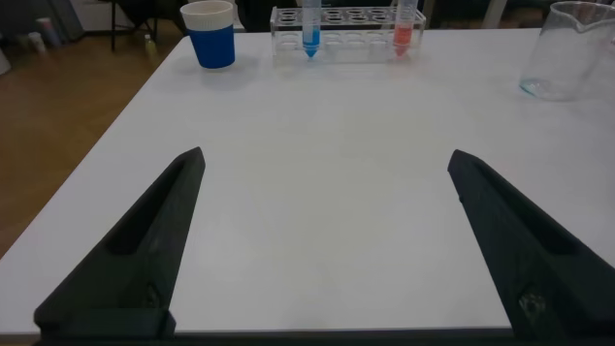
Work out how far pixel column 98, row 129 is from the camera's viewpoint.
1.654 meters
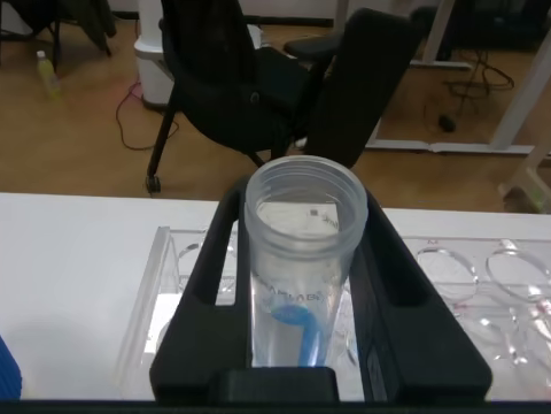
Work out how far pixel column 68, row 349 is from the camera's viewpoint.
0.199 meters
